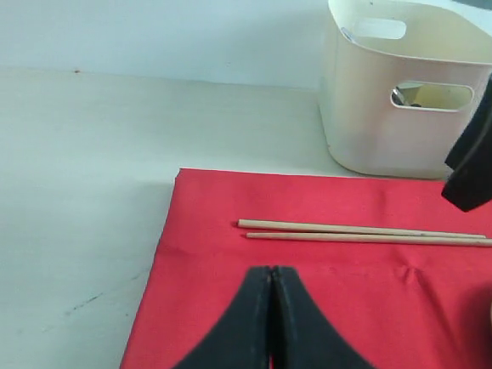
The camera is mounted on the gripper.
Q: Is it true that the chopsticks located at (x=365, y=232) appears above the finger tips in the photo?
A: yes
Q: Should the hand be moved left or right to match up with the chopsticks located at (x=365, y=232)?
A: right
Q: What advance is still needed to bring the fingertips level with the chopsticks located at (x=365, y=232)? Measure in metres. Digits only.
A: 0.243
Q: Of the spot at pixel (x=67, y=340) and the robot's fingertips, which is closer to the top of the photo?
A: the robot's fingertips
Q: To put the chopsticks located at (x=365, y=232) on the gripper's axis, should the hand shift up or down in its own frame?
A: down
